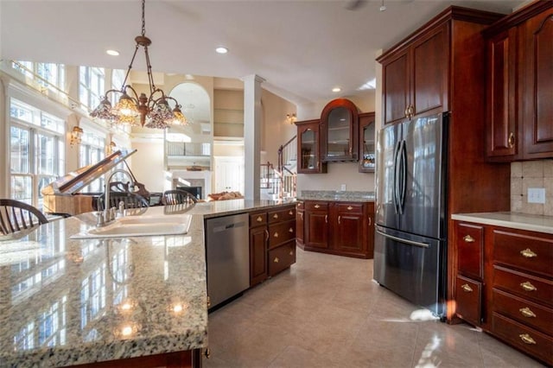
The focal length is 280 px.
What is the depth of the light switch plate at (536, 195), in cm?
227.0
